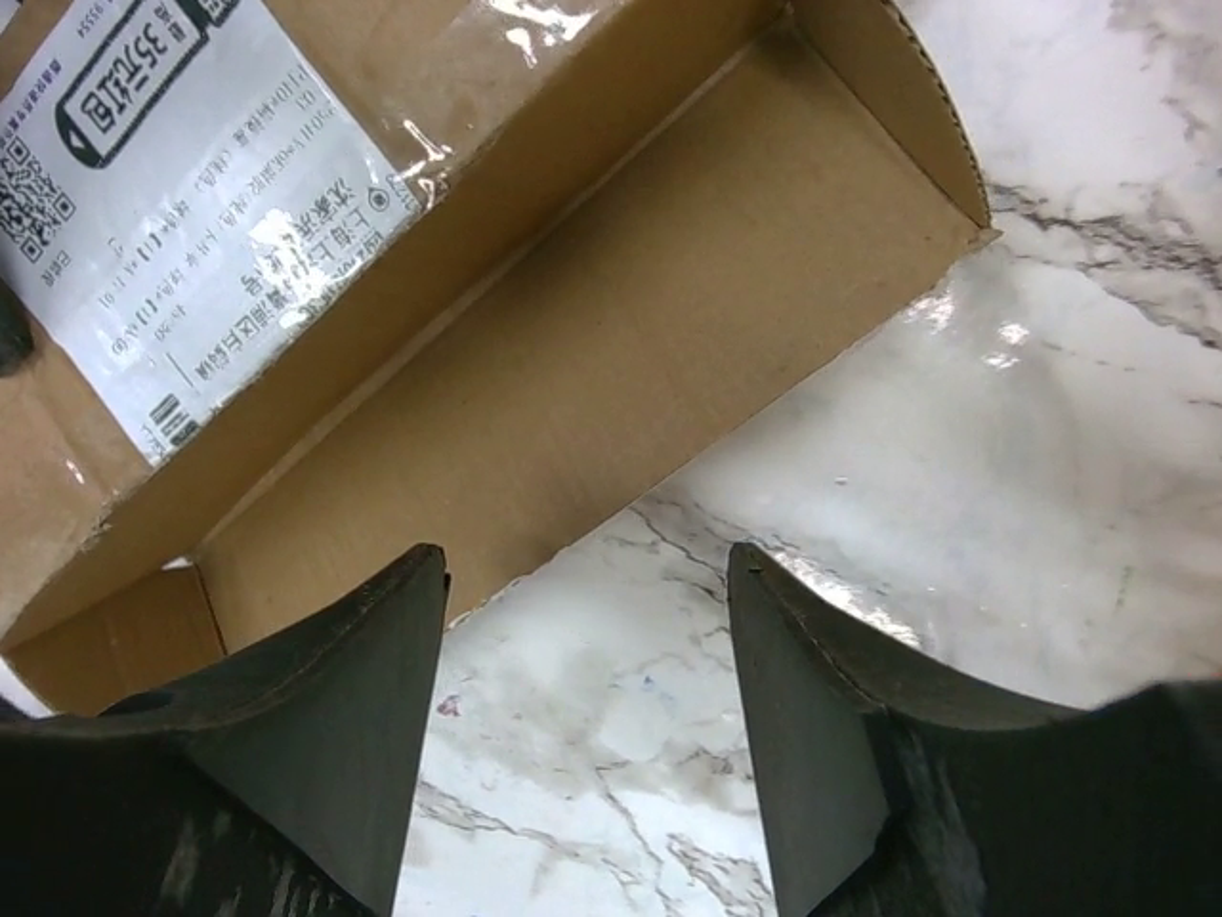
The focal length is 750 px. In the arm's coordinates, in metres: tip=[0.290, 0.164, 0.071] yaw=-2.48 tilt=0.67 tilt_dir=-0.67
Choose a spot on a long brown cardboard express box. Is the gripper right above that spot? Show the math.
Long brown cardboard express box: pixel (478, 96)
Where the gripper would land: (625, 499)
Error right in the picture ≈ -0.012 m
Error up in the picture ≈ 0.083 m
Picture right, in the arm's axes = (cos(yaw), sin(yaw)) = (cos(-2.48), sin(-2.48)) = (-0.789, -0.614)
Picture up, in the arm's axes = (-sin(yaw), cos(yaw)) = (0.614, -0.789)
Move = error right * picture right + error up * picture up = -0.012 * (-0.789, -0.614) + 0.083 * (0.614, -0.789) = (0.060, -0.058) m
Target = tip + move = (0.290, 0.164) + (0.060, -0.058) = (0.350, 0.106) m
Length of the move = sqrt(0.060^2 + (-0.058)^2) = 0.083 m
Lined up (within 0.02 m)? 0.083 >= 0.02, so no
